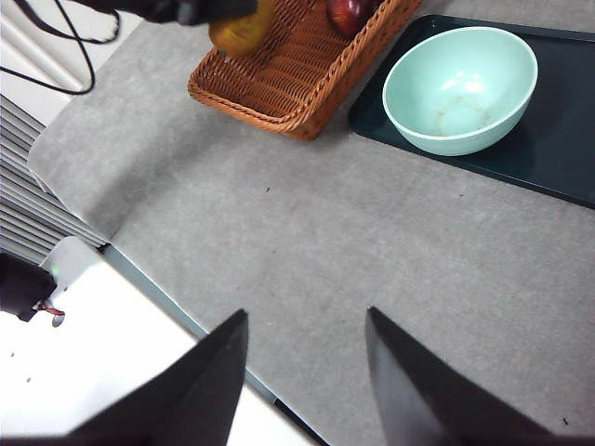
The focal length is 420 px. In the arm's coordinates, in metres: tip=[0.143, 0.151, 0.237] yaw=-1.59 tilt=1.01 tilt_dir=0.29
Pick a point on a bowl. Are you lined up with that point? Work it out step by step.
Bowl: at (460, 88)
Spot straight below the gripper: (442, 420)
Offset right in the picture ≈ 0.067 m
Offset up in the picture ≈ 0.278 m
Picture right, in the arm's axes = (cos(yaw), sin(yaw)) = (cos(-1.59), sin(-1.59)) = (-0.019, -1.000)
Picture up, in the arm's axes = (-sin(yaw), cos(yaw)) = (1.000, -0.019)
Move = offset right × picture right + offset up × picture up = 0.067 × (-0.019, -1.000) + 0.278 × (1.000, -0.019) = (0.277, -0.072) m
Target = tip + move = (0.143, 0.151) + (0.277, -0.072) = (0.420, 0.079) m
Length of the move = √(0.277² + (-0.072)²) = 0.286 m
Lined up (within 0.02 m)? 0.286 ≥ 0.02, so no
